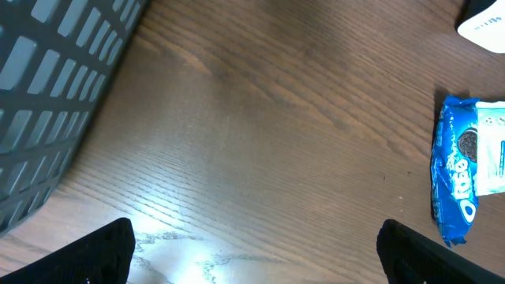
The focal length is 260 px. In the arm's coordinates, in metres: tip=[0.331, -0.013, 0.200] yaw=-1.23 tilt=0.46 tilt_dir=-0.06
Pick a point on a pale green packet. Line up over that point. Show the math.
Pale green packet: at (490, 184)
Where the gripper would land: (219, 165)
Error right in the picture ≈ 0.364 m
Error up in the picture ≈ -0.029 m
Picture right, in the arm's axes = (cos(yaw), sin(yaw)) = (cos(-1.23), sin(-1.23)) = (0.334, -0.942)
Picture up, in the arm's axes = (-sin(yaw), cos(yaw)) = (0.942, 0.334)
Move = error right * picture right + error up * picture up = 0.364 * (0.334, -0.942) + (-0.029) * (0.942, 0.334) = (0.094, -0.353) m
Goal = tip + move = (0.331, -0.013) + (0.094, -0.353) = (0.425, -0.366) m
Distance to move = sqrt(0.094^2 + (-0.353)^2) = 0.365 m
Already lined up (within 0.02 m)? 0.365 >= 0.02, so no
